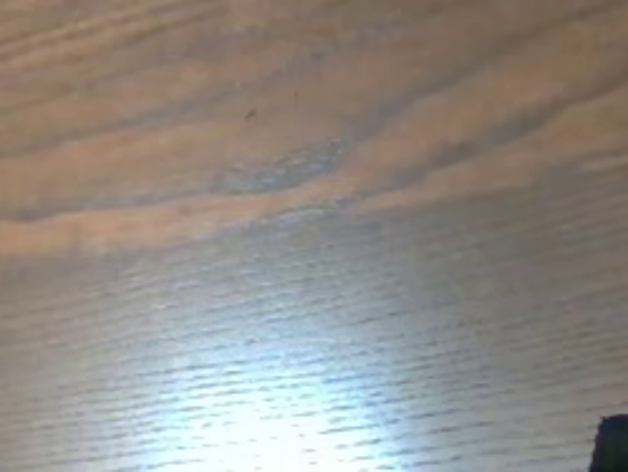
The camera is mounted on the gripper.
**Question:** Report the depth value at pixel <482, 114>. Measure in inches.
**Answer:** ~10.8 inches

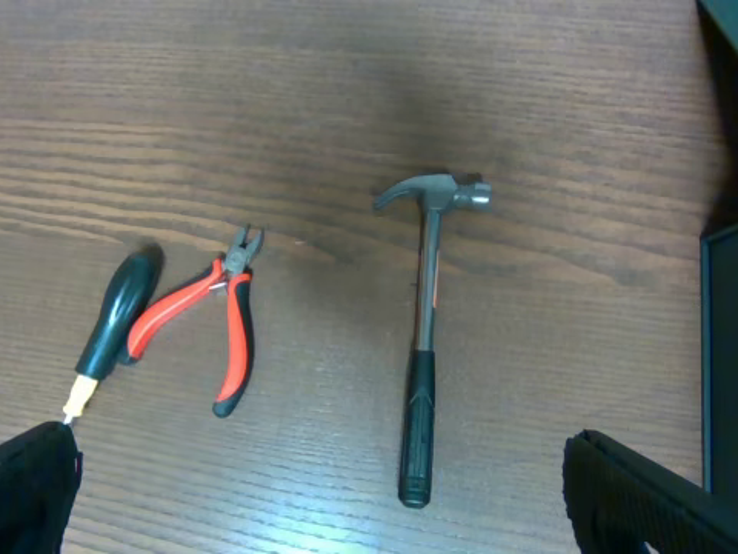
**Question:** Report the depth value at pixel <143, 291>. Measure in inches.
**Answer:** ~11.1 inches

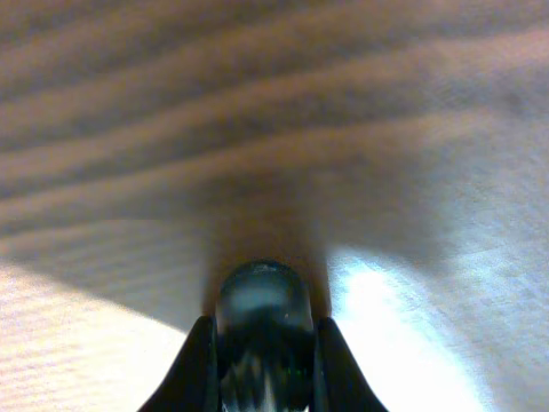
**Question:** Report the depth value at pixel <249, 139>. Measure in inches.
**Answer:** ~3.0 inches

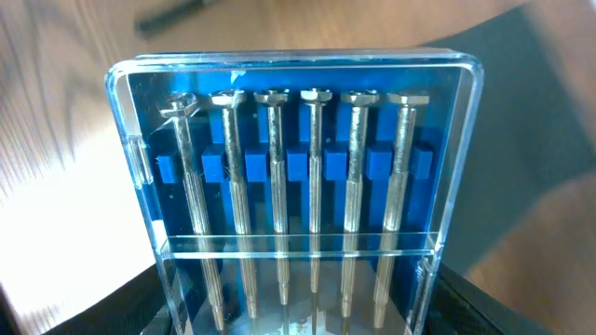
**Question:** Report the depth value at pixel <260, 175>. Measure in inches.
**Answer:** ~2.8 inches

